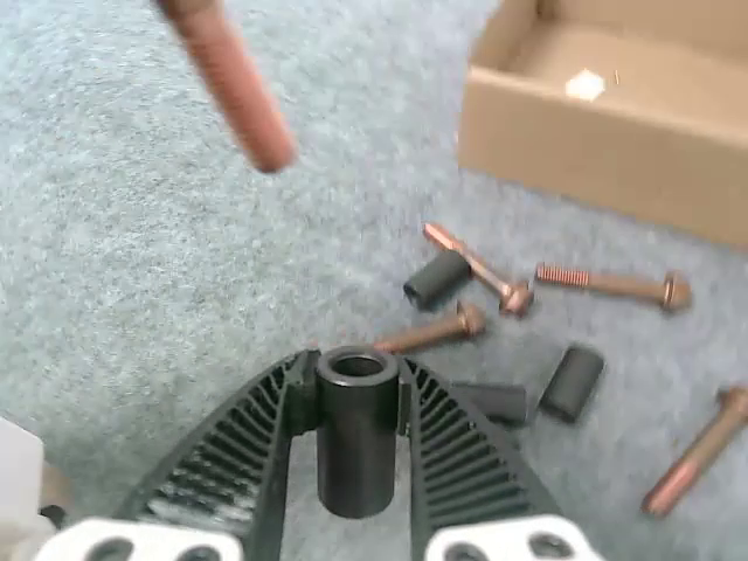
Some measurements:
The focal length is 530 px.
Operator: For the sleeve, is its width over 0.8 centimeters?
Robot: Yes
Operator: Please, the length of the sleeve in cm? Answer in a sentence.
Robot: It measures roughly 4.3 centimeters.
